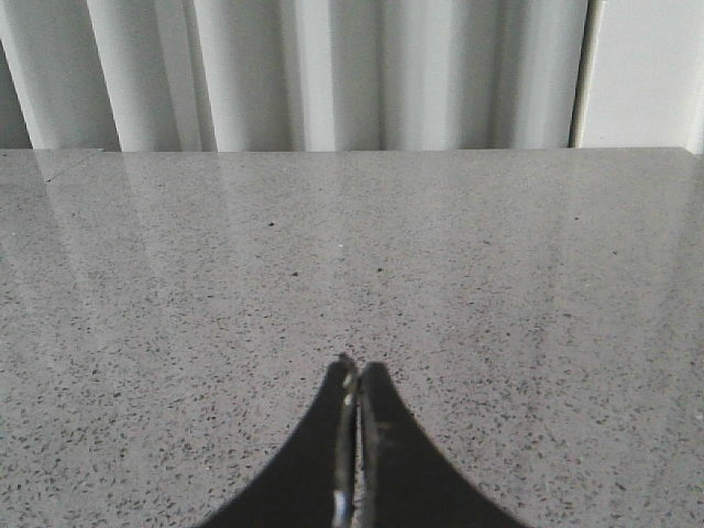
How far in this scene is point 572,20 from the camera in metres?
0.55

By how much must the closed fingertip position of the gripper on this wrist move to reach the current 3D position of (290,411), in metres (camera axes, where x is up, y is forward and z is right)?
(-0.045, 0.142, -0.032)

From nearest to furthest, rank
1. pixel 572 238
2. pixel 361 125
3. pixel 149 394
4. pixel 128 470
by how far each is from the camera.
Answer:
1. pixel 128 470
2. pixel 149 394
3. pixel 572 238
4. pixel 361 125

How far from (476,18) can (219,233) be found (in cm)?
34.9

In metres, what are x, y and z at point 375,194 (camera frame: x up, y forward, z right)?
(0.055, 0.510, 0.018)

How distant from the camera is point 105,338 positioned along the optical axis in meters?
0.32

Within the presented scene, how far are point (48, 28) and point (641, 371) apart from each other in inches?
27.12

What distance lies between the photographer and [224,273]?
383mm

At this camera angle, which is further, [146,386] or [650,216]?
[650,216]

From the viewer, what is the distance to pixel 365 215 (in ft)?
1.53

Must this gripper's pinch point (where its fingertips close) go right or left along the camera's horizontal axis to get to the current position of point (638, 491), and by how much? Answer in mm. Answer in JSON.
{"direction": "right", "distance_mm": 110}

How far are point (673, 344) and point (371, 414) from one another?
0.27 m

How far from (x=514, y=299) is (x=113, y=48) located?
1.735 ft

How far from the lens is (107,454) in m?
0.24

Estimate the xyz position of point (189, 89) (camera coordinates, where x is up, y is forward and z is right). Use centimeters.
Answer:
(19.3, 64.4, -19.8)

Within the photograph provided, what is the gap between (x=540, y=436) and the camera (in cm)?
24.0

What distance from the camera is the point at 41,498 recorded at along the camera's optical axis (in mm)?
221

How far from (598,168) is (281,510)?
552 mm

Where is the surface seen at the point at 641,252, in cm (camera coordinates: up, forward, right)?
(0.0, 38.7, 20.3)

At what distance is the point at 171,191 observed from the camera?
1.744 feet

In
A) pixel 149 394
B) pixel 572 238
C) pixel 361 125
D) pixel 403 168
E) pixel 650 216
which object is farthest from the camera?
pixel 361 125

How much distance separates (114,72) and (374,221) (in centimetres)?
38.4

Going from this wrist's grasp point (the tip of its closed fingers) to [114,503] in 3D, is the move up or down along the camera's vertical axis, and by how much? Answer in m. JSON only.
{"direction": "down", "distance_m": 0.069}

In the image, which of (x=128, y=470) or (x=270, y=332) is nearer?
(x=128, y=470)

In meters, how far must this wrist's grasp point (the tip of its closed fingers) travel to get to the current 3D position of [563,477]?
0.14

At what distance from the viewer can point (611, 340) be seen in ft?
0.98

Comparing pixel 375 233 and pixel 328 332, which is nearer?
pixel 328 332
